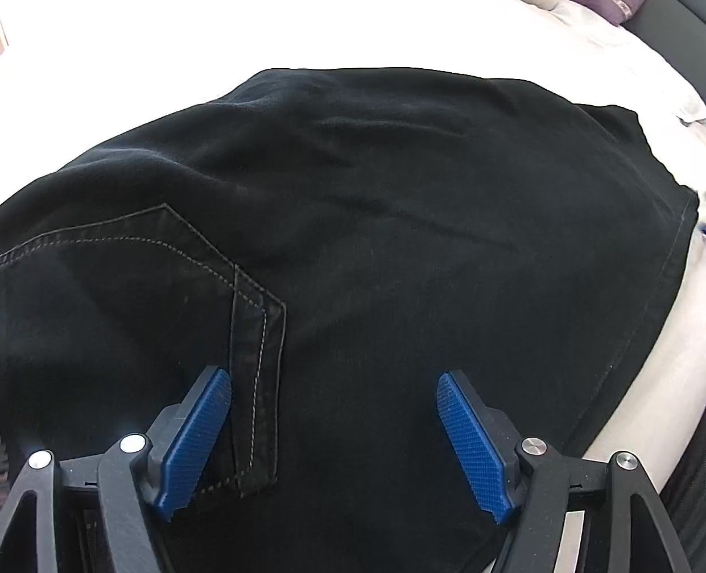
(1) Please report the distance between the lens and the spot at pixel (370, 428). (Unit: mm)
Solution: 131 mm.
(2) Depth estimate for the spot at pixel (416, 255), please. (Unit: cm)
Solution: 15.9 cm.
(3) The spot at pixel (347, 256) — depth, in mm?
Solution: 153 mm.
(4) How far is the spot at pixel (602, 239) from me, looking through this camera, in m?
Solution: 0.181 m.
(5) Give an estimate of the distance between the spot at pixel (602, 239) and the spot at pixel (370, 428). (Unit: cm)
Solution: 18.1 cm.
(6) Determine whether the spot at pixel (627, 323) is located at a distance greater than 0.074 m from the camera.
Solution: Yes.
